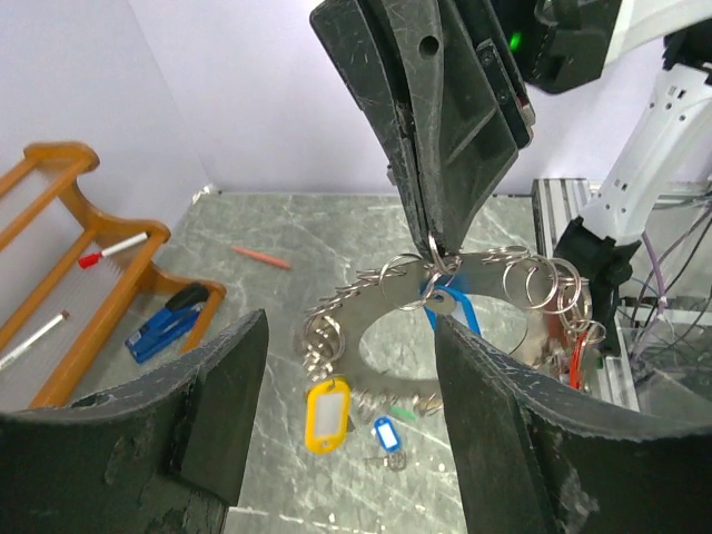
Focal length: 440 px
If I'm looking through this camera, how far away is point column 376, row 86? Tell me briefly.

Looking through the camera, point column 376, row 86 is about 7.1 inches away.

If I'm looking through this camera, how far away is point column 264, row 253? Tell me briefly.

Looking through the camera, point column 264, row 253 is about 32.5 inches away.

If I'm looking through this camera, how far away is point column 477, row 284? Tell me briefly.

Looking through the camera, point column 477, row 284 is about 6.9 inches away.

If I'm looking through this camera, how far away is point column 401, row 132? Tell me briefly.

Looking through the camera, point column 401, row 132 is about 6.8 inches away.

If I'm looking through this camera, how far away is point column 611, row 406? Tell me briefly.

Looking through the camera, point column 611, row 406 is about 3.1 inches away.

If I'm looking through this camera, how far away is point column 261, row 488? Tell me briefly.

Looking through the camera, point column 261, row 488 is about 21.2 inches away.

